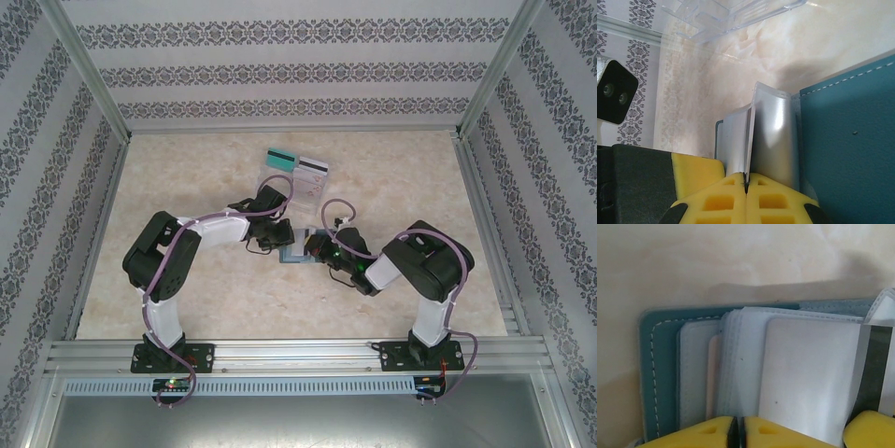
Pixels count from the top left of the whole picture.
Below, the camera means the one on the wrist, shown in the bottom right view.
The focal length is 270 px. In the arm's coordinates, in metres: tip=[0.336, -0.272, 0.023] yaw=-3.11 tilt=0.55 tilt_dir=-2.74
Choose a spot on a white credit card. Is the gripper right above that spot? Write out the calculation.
White credit card: at (809, 376)
Spot straight below the gripper: (724, 414)
Error right in the picture ≈ 0.025 m
Error up in the picture ≈ 0.017 m
Picture right, in the arm's axes = (cos(yaw), sin(yaw)) = (cos(-3.11), sin(-3.11)) = (-1.000, -0.032)
Picture up, in the arm's axes = (-sin(yaw), cos(yaw)) = (0.032, -1.000)
Move = error right * picture right + error up * picture up = 0.025 * (-1.000, -0.032) + 0.017 * (0.032, -1.000) = (-0.024, -0.018) m
New position = tip + move = (0.336, -0.272) + (-0.024, -0.018) = (0.312, -0.290) m
Length of the move = sqrt((-0.024)^2 + (-0.018)^2) = 0.030 m
Lined up (within 0.02 m)? 0.030 >= 0.02, so no
